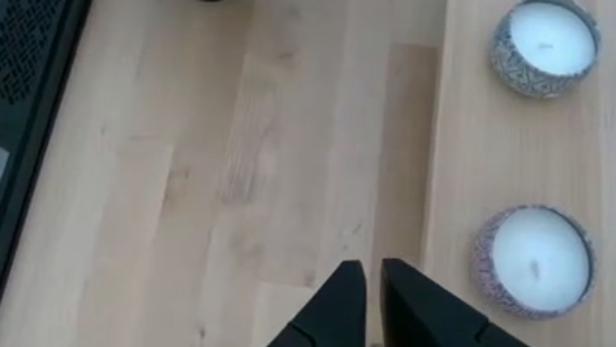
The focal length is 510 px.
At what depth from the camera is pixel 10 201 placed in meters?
0.424

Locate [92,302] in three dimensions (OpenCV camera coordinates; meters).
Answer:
(-0.178, 0.107, 0.416)

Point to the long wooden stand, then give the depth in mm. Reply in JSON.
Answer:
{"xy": [598, 139], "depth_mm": 318}

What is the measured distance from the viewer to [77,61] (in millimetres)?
484

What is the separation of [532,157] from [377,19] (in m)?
0.259

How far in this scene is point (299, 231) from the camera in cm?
44.2

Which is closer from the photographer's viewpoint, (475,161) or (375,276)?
(475,161)

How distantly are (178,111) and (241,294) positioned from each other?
180 millimetres

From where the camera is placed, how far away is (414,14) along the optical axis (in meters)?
0.517

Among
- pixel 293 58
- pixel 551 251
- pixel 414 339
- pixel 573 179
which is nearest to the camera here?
pixel 414 339

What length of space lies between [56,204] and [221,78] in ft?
0.608

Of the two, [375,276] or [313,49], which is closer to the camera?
[375,276]

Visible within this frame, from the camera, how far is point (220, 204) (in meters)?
0.447

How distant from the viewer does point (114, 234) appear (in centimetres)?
43.4

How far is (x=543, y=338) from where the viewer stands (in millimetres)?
278

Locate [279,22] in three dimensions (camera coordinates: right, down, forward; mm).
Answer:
(-28, -151, 508)

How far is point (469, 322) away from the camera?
72 millimetres

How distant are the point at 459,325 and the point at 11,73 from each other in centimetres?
87.1
